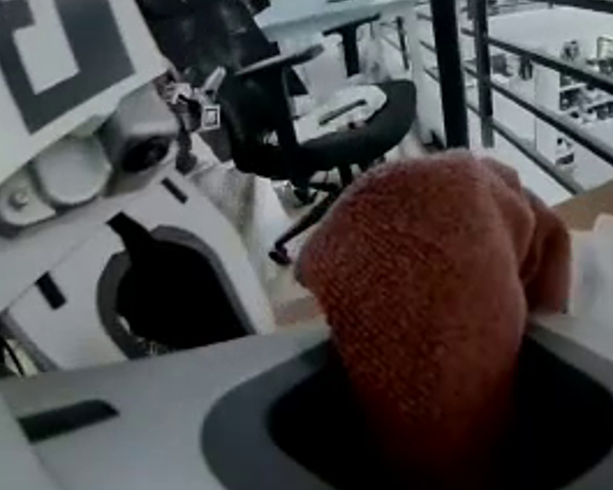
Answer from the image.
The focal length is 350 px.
Pixel (387, 181) or pixel (341, 112): which one is nearer the camera?
Pixel (387, 181).
In three-dimensional space, how far apart are pixel (537, 162) and pixel (267, 82)?
88.5 centimetres.
As seen in the photo, which lies farther from the camera: pixel (558, 174) or pixel (461, 338)?
Pixel (558, 174).
Does pixel (267, 82) lie beyond 130 centimetres of the camera?
No.
What depth would a depth sensor at the camera report for pixel (378, 128)?
96.0 centimetres.
Pixel (537, 162) — depth?
95.7 centimetres.
